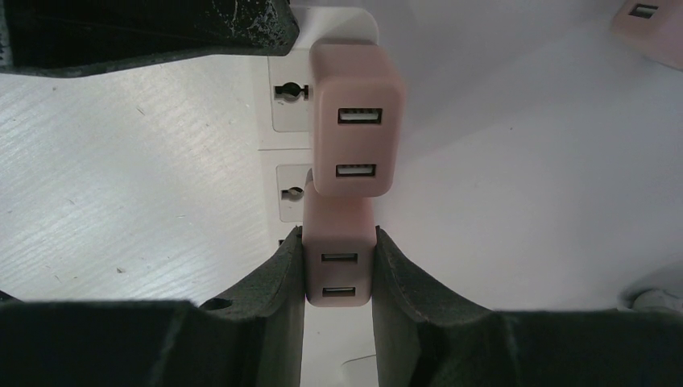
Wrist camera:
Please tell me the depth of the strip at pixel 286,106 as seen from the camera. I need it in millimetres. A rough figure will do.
138 mm
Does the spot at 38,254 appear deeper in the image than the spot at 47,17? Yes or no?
yes
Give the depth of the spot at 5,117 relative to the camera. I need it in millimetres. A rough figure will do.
156 mm
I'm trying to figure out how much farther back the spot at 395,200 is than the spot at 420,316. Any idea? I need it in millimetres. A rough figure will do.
154 mm
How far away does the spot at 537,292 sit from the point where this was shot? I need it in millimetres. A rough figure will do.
293 mm
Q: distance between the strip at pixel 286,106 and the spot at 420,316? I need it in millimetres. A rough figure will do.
103 mm
